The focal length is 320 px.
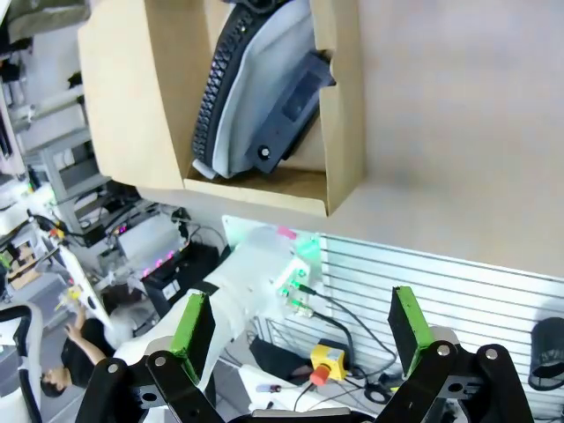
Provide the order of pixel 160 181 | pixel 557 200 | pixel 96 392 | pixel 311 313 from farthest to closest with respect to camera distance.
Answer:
1. pixel 311 313
2. pixel 160 181
3. pixel 557 200
4. pixel 96 392

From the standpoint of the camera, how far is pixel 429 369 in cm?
8.8

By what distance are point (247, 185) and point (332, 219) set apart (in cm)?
10.5

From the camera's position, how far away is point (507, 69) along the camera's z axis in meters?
0.199

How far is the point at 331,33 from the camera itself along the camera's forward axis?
195mm

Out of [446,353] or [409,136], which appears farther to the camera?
[409,136]

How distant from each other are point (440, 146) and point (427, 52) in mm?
85

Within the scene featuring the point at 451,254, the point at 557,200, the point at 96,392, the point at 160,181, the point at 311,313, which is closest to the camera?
the point at 96,392

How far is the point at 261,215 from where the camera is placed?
0.401m

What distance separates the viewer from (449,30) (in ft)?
0.693

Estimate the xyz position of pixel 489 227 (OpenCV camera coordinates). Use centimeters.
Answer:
(19.8, 0.9, 26.2)

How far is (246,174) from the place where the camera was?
13.17 inches

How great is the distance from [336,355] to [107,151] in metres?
0.542

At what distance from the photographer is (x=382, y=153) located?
0.954 ft

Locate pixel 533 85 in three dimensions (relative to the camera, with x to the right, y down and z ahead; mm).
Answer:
(211, -111, 192)

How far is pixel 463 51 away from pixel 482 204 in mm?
139

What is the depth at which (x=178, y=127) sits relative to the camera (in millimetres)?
314

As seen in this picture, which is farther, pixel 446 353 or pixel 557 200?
pixel 557 200

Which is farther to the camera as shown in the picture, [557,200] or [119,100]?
[119,100]

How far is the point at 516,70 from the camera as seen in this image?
0.195 m

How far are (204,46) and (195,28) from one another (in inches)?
1.00

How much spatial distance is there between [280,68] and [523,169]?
0.227 meters

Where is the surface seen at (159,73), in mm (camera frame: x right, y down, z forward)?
(-121, -145, 282)
